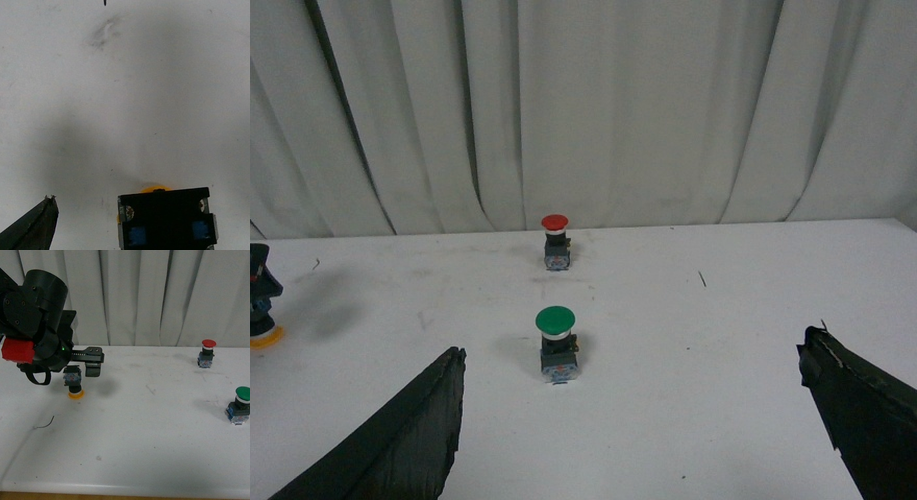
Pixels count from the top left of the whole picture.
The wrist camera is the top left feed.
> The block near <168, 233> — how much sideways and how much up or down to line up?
right by 0.2 centimetres and down by 0.4 centimetres
